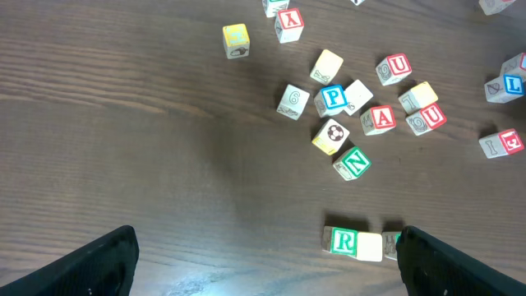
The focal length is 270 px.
Q1. Imagine showing someone this image flipped left-to-right; which object would they see farther left, the pale yellow-faced cube @ (236, 40) or the red-lettered cube @ (379, 122)?
A1. the red-lettered cube

Q2. If the gripper were directly over the green-lettered stray cube @ (351, 164) but should be over the pale yellow-faced cube @ (236, 40), which way should it shift to correct the error, left or right?
A2. left

Q3. If the robot's rightward approach in the camera view was meant to end in line with the red-lettered cube @ (379, 122), which error did it make, stopped short or overshot?
A3. stopped short

Q4. If someone blew on the green-lettered stray cube @ (351, 164) from the side facing the middle of the photo, which way would it drift in the image, left or right?
A4. right

